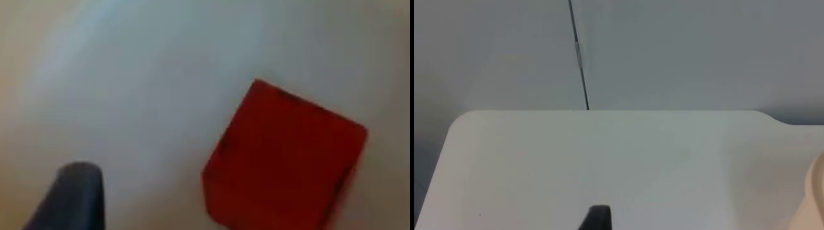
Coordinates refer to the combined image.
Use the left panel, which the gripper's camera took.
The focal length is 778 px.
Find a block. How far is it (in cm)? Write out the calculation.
Position in the image: (286, 169)
Edge pixels: (217, 145), (341, 201)
Span in pixels = √((341 - 217)² + (201 - 145)²) = 136 px
Real span ≈ 4.9 cm
Depth = focal length · real span / span in pixels = 778 · 4.9 / 136 = 28.0 cm
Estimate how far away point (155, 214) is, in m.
0.345
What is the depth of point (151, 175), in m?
0.356
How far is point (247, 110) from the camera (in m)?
0.305
